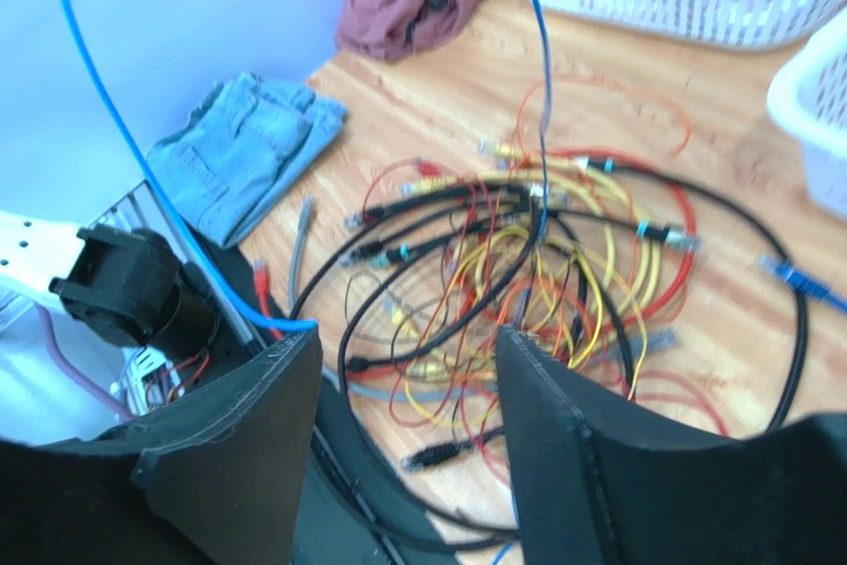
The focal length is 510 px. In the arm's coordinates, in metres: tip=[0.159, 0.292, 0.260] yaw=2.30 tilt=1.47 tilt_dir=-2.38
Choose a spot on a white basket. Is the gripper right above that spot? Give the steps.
White basket: pixel (841, 100)
Spot straight below the gripper: (529, 493)
Error right in the picture ≈ 0.244 m
Error up in the picture ≈ 0.213 m
Picture right, in the arm's axes = (cos(yaw), sin(yaw)) = (cos(2.30), sin(2.30)) = (-0.666, 0.746)
Picture up, in the arm's axes = (-sin(yaw), cos(yaw)) = (-0.746, -0.666)
Move = error right × picture right + error up × picture up = 0.244 × (-0.666, 0.746) + 0.213 × (-0.746, -0.666) = (-0.321, 0.040) m
Goal = tip + move = (0.159, 0.292) + (-0.321, 0.040) = (-0.162, 0.332) m
Distance to move = √((-0.321)² + 0.040²) = 0.323 m
Lined up (within 0.02 m)? 0.323 ≥ 0.02, so no
